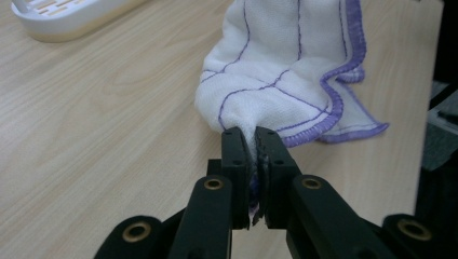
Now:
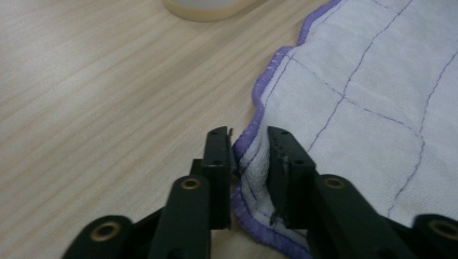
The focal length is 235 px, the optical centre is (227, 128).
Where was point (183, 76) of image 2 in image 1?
[35, 76]
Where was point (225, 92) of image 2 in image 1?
[64, 83]
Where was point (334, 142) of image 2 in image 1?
[128, 101]
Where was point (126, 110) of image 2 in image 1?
out of view
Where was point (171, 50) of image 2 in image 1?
[29, 62]
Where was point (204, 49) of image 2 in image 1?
[54, 59]
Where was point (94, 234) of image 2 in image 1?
on the gripper
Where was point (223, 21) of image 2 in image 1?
[72, 41]
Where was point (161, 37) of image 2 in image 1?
[22, 54]
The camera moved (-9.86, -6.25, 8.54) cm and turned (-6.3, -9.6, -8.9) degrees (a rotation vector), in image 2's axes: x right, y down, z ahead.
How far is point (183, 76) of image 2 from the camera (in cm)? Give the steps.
Match in image 1: (35, 76)
Lens distortion: small
With the camera's turn undone = (35, 76) rotated by (6.3, 9.6, 8.9) degrees = (99, 31)
Shift in x = 99 - 183 = -84 px
Pixels from centre = 99 - 227 = -128 px
Depth = (focal length * move right - pixels from centre * move ahead) / shift = (235 * (-9.86) - (-128) * 8.54) / (-84) = (-2317.1 - (-1093.12)) / (-84) = -1223.98 / (-84) = 14.6 cm
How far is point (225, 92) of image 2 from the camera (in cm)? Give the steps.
Match in image 1: (64, 83)
Lens distortion: small
With the camera's turn undone = (64, 83) rotated by (6.3, 9.6, 8.9) degrees = (123, 41)
Shift in x = 123 - 225 = -102 px
Pixels from centre = 123 - 227 = -104 px
Depth = (focal length * move right - pixels from centre * move ahead) / shift = (235 * (-9.86) - (-104) * 8.54) / (-102) = (-2317.1 - (-888.16)) / (-102) = -1428.94 / (-102) = 14.0 cm
